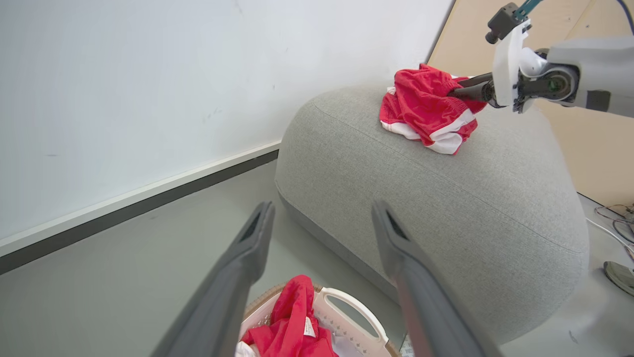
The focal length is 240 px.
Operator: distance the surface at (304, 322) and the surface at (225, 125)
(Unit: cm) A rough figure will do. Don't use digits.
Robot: Fifty centimetres
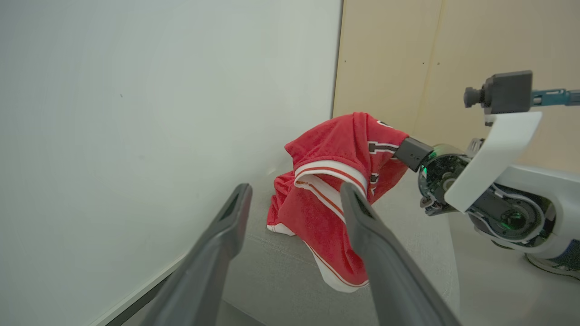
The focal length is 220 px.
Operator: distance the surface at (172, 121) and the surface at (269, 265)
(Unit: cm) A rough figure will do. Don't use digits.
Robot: Forty-seven centimetres
